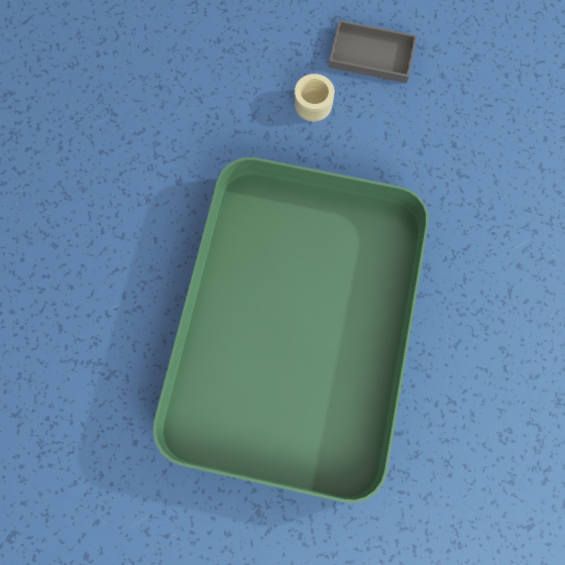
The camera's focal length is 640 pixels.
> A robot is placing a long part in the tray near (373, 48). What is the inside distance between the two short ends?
2.6 inches
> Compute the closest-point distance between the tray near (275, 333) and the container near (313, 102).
2.3 inches
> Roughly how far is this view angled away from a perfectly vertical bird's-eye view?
15 deg
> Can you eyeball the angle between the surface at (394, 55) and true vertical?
90 deg
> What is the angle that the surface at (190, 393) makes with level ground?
0 deg
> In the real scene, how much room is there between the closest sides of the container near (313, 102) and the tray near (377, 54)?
0.9 inches
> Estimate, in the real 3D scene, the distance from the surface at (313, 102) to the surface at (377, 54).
2.9 inches
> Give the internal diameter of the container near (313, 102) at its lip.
0.9 inches
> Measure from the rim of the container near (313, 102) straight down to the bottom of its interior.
0.7 inches
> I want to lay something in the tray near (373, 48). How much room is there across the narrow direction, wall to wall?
1.5 inches
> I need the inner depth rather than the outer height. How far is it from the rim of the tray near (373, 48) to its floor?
0.3 inches
